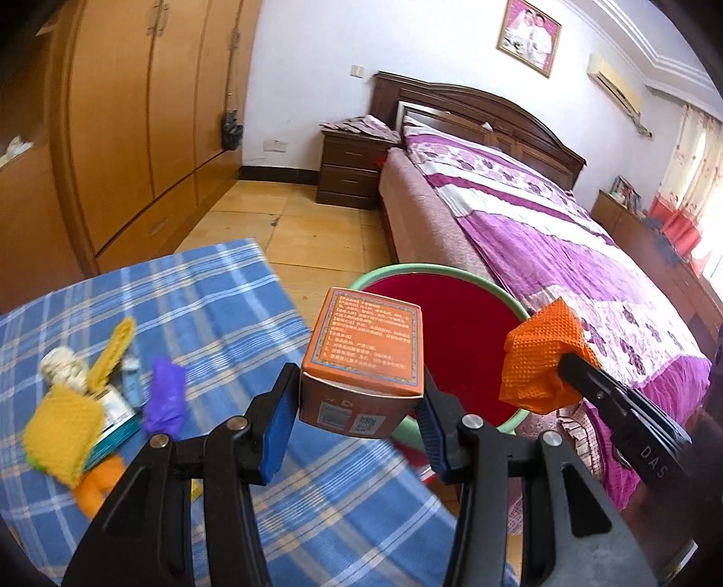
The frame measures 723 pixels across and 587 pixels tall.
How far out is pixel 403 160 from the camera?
140.4cm

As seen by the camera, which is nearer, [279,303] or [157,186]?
[279,303]

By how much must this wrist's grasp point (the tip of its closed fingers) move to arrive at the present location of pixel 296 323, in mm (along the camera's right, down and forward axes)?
(-66, -9, 161)

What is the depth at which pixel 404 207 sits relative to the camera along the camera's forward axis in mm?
1178

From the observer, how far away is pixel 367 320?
0.112 meters

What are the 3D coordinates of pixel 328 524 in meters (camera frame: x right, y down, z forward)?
(-0.021, 0.163, 0.151)

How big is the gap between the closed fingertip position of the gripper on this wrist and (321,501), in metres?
0.123

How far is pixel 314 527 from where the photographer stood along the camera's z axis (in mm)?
148

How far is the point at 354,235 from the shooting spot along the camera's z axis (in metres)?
1.570

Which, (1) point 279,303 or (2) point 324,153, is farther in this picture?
(2) point 324,153

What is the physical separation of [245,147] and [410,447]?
2218mm

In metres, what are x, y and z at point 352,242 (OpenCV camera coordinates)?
(-0.029, -0.311, 1.511)

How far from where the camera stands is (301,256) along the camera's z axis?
133.2 centimetres

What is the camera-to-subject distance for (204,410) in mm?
196

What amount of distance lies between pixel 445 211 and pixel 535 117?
178.9cm

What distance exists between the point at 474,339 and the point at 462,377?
0.229 ft

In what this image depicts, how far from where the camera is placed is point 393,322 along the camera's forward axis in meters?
0.114

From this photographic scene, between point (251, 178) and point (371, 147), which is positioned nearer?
point (371, 147)

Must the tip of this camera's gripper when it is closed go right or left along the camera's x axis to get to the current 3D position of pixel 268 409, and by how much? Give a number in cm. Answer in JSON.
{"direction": "left", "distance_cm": 2.9}

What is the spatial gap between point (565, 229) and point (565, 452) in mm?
1456

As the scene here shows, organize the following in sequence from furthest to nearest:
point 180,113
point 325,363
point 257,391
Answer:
point 180,113 → point 257,391 → point 325,363

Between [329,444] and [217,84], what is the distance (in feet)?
5.539

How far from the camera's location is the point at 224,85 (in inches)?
43.60

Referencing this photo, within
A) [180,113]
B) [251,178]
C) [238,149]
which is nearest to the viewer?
[180,113]

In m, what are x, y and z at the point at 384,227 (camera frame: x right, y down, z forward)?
(0.159, -0.430, 1.633)

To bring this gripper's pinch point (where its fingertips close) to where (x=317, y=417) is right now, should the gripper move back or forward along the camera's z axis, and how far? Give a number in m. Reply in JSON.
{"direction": "back", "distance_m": 0.023}

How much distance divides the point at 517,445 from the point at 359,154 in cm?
179.3
